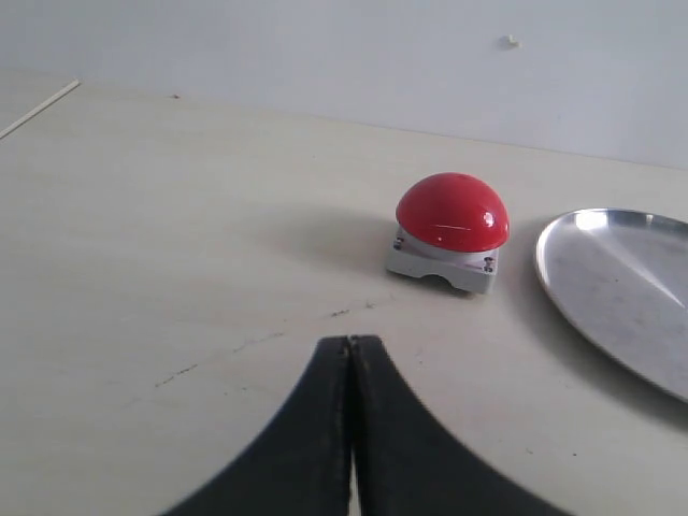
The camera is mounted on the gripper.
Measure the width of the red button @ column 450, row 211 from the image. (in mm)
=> 88 millimeters.
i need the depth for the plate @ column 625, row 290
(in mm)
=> 456 millimeters.
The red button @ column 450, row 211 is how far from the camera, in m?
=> 0.410 meters.
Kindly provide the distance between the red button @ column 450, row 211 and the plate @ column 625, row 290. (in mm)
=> 176 millimeters.
